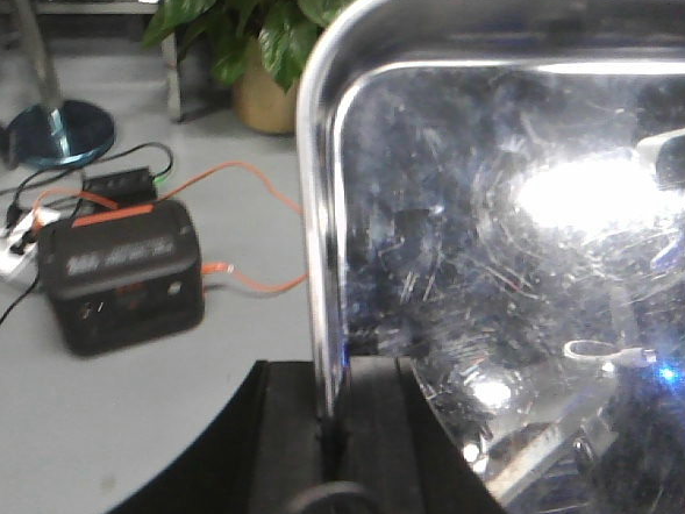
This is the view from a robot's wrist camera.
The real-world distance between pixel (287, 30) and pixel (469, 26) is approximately 133.4 cm.
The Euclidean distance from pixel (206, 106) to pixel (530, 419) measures 187.2 cm.
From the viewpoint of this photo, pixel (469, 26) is 16.3 cm away.
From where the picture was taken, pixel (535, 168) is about 18.4 cm away.
